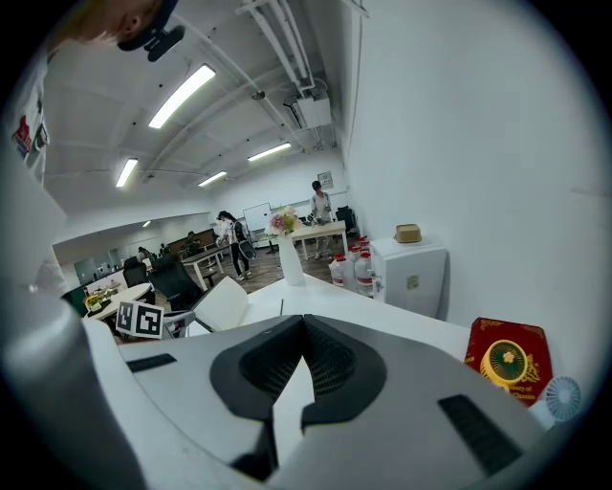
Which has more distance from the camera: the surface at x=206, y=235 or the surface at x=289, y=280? The surface at x=206, y=235.
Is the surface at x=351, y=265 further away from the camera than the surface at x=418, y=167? Yep.
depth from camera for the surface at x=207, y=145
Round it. Approx. 11 feet.
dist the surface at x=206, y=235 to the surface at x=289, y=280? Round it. Approx. 20 feet.
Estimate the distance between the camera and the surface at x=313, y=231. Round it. Approx. 8 feet.
